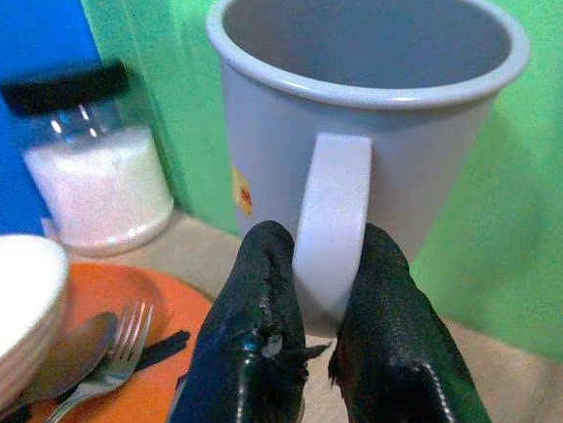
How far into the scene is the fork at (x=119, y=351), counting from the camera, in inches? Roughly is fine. Approx. 10 in
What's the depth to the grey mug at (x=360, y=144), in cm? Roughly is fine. Approx. 9 cm
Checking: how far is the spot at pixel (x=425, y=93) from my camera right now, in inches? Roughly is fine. Approx. 3 in
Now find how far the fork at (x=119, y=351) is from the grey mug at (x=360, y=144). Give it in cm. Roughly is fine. Approx. 22 cm
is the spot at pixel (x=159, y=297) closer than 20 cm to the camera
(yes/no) No
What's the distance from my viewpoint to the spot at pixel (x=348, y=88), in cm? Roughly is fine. Approx. 8 cm
